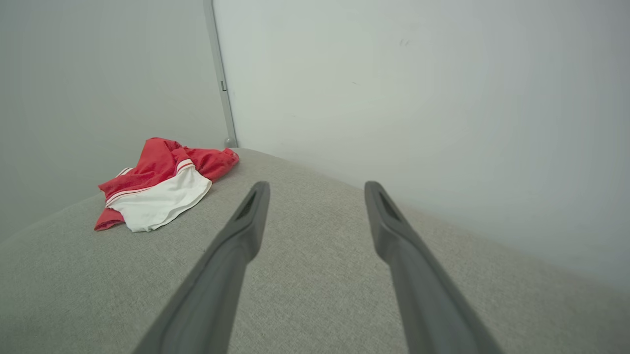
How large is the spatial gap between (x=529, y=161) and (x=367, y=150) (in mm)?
324

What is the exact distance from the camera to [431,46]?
45.1 cm

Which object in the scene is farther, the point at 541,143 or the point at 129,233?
the point at 541,143

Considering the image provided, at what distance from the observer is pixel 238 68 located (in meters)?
0.83

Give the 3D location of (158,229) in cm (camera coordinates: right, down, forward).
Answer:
(-22.7, 8.0, 34.5)

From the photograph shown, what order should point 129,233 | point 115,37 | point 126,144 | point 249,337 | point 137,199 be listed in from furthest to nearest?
point 126,144 → point 115,37 → point 137,199 → point 129,233 → point 249,337

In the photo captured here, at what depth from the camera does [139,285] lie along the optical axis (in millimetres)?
266

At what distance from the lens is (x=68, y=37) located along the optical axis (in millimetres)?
545

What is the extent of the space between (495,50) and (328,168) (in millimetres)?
472

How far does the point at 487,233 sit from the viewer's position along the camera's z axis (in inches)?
19.96

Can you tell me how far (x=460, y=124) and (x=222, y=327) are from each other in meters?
0.53

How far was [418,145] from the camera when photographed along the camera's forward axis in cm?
53.4

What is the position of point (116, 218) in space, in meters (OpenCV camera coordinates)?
(-0.300, 0.067, 0.355)

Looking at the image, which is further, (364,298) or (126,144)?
(126,144)

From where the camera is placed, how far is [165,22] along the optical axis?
0.69 m

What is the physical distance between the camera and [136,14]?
636 mm

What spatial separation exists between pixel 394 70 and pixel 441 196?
0.30 metres

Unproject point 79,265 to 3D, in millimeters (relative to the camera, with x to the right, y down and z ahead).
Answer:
(-302, 118, 293)

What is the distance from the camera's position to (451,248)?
12.66 inches

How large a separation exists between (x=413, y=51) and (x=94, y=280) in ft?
2.06

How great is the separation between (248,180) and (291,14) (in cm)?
45.8

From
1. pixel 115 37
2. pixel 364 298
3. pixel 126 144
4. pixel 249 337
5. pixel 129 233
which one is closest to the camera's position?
pixel 249 337

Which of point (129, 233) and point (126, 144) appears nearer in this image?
point (129, 233)
